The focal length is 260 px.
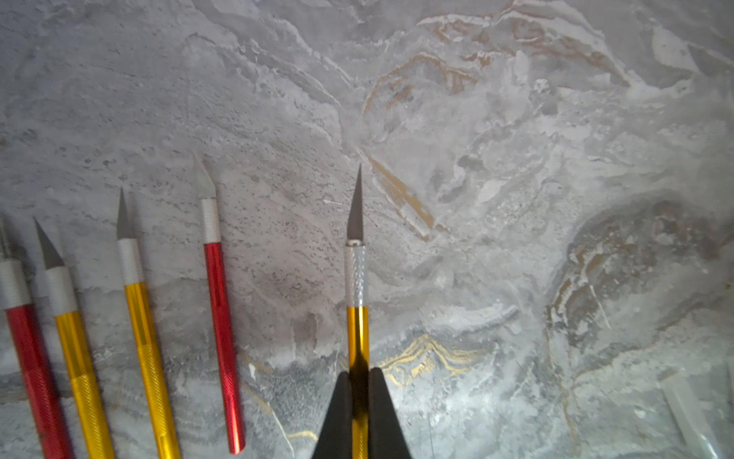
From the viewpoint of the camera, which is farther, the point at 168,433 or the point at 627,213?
the point at 627,213

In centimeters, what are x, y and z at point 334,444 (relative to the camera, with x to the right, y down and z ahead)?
(-0.6, 4.8, 6.3)

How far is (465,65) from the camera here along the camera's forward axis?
0.14 meters

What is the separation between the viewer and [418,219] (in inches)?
5.41

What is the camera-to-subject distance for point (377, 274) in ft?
0.44

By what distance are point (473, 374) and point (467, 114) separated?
13.2 cm

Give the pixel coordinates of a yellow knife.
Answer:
[356,318]

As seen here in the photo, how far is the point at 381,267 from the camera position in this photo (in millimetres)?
135

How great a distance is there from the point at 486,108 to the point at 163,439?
225 millimetres

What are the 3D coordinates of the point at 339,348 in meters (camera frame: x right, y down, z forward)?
(-0.011, 0.055, 0.133)

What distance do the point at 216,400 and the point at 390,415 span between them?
4.00 inches

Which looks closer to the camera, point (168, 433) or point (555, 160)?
point (168, 433)

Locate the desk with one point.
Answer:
(517, 159)

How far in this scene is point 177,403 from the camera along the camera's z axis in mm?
125

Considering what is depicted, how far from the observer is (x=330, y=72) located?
13.4 centimetres

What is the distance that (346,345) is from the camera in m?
0.13

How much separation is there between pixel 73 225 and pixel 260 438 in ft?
0.43

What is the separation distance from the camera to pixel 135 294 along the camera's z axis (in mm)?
120
